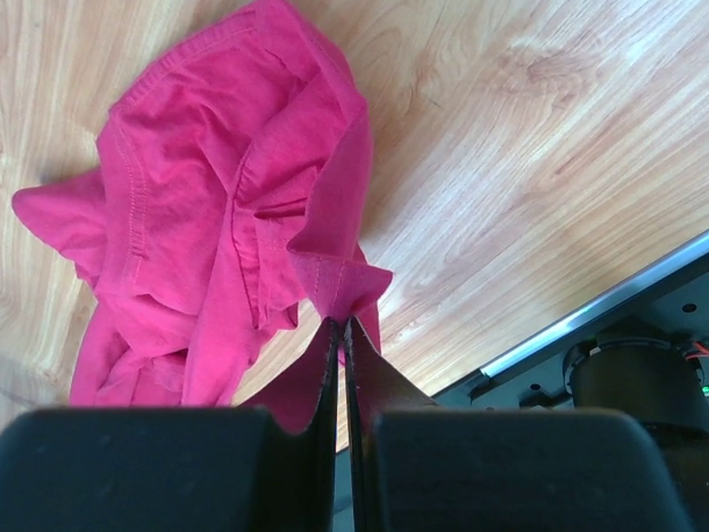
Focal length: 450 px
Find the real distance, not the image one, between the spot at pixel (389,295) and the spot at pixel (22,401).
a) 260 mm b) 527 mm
b) 527 mm
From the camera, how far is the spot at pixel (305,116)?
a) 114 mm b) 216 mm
b) 216 mm
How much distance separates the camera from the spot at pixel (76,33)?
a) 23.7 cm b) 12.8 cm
a) 23.7 cm
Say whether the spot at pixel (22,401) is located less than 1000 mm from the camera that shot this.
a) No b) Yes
b) Yes
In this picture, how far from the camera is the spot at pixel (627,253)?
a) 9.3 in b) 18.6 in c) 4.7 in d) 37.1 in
a) 9.3 in
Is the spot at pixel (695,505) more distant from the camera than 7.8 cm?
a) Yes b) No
a) Yes
